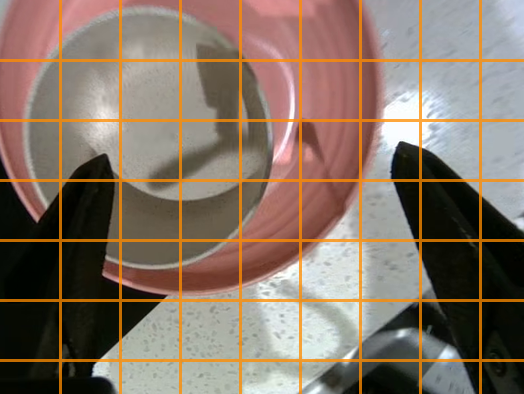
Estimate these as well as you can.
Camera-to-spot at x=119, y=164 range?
It's 0.235 m away.
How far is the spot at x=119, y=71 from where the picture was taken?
That's 0.217 m.
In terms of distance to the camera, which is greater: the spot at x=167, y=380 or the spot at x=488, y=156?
Looks like the spot at x=167, y=380.
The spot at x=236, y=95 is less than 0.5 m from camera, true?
Yes
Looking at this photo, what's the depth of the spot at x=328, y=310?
Estimated at 0.248 m.
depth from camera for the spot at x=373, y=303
The spot at x=373, y=303 sits about 0.245 m away.
